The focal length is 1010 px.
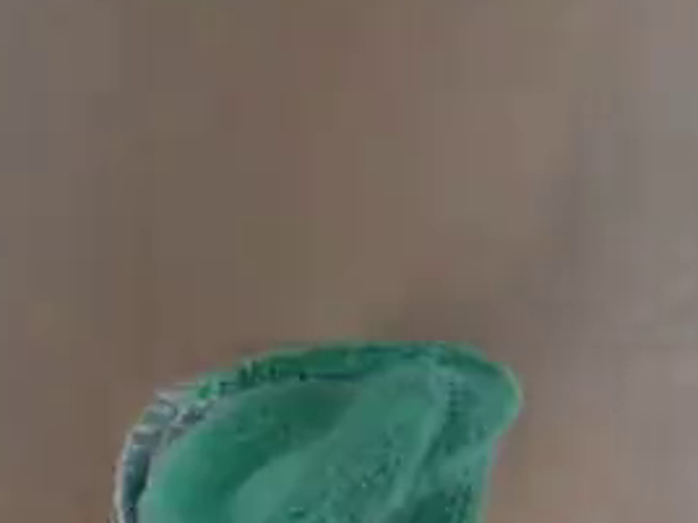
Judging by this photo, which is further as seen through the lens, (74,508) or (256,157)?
(74,508)

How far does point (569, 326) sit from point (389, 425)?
13.7cm

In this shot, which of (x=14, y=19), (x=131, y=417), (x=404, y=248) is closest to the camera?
(x=14, y=19)

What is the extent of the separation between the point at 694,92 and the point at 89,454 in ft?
0.605

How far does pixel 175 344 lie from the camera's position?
0.872 feet

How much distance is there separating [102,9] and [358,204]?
2.99 inches

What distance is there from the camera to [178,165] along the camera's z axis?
24.6cm

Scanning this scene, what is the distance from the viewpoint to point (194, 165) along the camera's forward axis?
246 mm

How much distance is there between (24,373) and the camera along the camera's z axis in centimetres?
27.0

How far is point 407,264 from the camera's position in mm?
255

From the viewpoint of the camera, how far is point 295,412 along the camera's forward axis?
0.136 metres

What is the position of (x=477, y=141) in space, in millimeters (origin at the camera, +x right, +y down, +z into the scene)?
(31, -29, 243)

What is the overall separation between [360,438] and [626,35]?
0.455 ft

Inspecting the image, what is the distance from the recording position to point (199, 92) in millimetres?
239

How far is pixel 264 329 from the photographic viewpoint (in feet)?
0.865

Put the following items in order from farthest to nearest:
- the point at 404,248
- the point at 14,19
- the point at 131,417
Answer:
the point at 131,417 > the point at 404,248 > the point at 14,19

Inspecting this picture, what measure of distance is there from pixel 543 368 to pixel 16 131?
5.77 inches

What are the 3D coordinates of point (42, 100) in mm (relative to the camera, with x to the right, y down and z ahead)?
(-73, -39, 240)

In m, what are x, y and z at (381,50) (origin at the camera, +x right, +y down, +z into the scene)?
(0.007, -0.049, 0.234)

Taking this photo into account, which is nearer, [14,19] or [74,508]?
[14,19]

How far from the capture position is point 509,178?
0.246 metres

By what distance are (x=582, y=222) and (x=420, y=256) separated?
41 mm
